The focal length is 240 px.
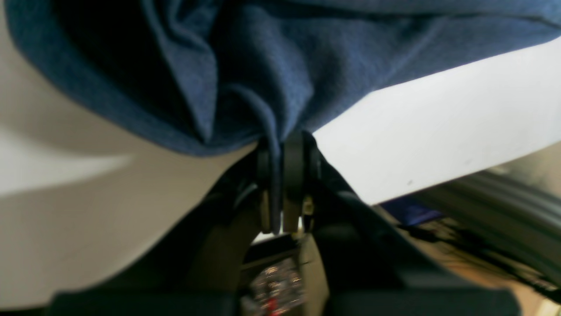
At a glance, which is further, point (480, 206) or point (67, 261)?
point (480, 206)

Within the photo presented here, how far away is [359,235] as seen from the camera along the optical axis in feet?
0.209

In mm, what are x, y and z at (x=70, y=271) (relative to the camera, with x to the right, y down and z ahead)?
(-99, 51, 108)

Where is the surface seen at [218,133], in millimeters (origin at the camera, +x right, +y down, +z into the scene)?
(-29, -12, 106)

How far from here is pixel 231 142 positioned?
0.349 ft

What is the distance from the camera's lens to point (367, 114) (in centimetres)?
13.4

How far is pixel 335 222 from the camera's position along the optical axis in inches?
3.05

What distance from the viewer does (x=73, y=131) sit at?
9.3 centimetres

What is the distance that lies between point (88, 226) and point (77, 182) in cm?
2.1

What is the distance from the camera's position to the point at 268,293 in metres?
0.501

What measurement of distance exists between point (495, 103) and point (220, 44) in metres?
0.181

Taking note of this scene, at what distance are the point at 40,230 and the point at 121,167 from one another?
0.042 metres

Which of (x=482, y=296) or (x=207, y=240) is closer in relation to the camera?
(x=482, y=296)

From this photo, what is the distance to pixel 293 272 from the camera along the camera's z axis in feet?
1.683

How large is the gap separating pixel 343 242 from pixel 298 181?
0.093 ft

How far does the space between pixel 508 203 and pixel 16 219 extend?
39.2cm

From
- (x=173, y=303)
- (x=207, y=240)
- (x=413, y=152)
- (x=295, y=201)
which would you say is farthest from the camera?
(x=413, y=152)

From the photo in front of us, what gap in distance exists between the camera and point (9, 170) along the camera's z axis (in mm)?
89

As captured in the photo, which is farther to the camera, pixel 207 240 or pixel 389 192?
pixel 389 192

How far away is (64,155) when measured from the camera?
0.311ft

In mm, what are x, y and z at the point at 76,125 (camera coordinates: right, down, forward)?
(-81, -14, 92)

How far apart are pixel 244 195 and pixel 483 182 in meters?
0.319

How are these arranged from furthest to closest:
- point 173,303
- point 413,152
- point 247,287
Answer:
point 247,287 → point 413,152 → point 173,303
